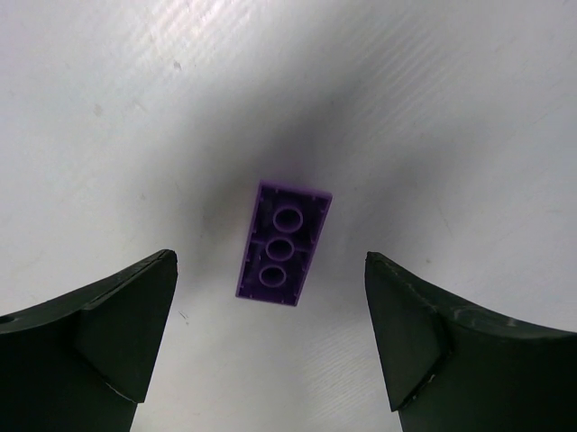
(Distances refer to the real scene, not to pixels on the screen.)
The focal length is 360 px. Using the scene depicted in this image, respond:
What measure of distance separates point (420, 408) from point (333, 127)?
4.46 inches

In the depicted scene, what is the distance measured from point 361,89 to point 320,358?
0.17m

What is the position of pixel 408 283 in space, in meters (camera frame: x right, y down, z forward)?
(0.038, 0.019, 0.105)

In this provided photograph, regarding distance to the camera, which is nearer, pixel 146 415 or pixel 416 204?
pixel 416 204

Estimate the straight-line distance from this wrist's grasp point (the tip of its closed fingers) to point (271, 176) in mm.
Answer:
42

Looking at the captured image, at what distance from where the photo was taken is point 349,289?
0.669 feet

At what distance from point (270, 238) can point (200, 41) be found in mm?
87

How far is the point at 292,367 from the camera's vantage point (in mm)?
237

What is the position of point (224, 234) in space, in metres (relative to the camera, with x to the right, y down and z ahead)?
(-0.029, 0.008, 0.184)

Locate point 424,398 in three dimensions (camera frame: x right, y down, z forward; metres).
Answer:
(0.035, 0.044, 0.087)

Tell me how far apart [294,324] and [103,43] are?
6.85 inches

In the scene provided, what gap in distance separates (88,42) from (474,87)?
160 mm

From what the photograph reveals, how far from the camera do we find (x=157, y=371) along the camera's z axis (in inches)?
9.29

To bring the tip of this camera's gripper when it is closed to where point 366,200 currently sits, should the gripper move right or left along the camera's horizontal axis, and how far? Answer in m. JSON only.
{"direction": "right", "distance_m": 0.047}

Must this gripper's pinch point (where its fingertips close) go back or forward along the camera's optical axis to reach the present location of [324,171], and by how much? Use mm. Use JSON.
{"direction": "forward", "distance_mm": 19}

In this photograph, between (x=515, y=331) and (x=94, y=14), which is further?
(x=94, y=14)

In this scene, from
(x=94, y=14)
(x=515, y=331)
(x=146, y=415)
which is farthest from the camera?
(x=146, y=415)

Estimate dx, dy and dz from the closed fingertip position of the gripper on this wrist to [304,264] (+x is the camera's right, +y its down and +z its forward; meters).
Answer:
(0.016, 0.005, 0.020)

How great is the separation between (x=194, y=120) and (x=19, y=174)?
0.09 m

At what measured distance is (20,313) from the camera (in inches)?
3.28

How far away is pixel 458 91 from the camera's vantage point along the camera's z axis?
5.95 inches

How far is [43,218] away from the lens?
177 mm

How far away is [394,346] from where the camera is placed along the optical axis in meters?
0.11

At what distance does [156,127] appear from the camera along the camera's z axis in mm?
156

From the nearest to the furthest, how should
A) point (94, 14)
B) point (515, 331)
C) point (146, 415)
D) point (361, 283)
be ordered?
point (515, 331) → point (94, 14) → point (361, 283) → point (146, 415)

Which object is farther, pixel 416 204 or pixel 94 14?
pixel 416 204

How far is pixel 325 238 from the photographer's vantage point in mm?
186
